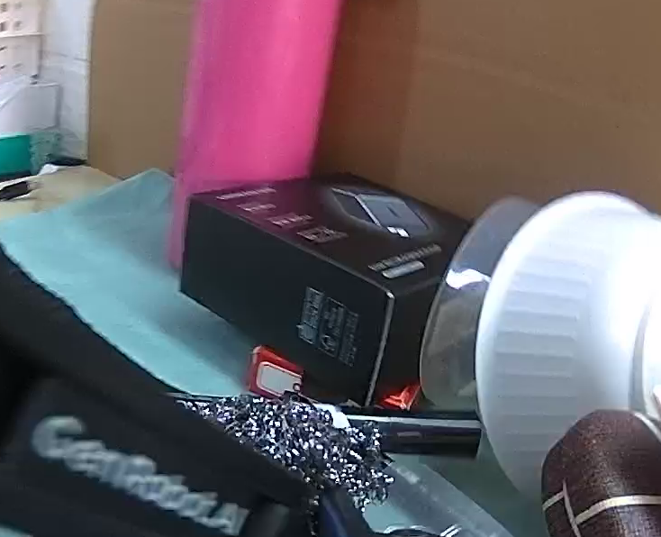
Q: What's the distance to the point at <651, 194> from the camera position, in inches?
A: I'd say 9.5 in.
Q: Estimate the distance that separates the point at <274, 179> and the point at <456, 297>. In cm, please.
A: Estimated: 11.3 cm.
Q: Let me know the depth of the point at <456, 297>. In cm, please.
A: Roughly 21.1 cm.
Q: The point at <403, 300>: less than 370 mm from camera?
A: Yes.
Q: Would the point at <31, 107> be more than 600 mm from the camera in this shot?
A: No.
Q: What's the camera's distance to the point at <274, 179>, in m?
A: Its depth is about 0.291 m.
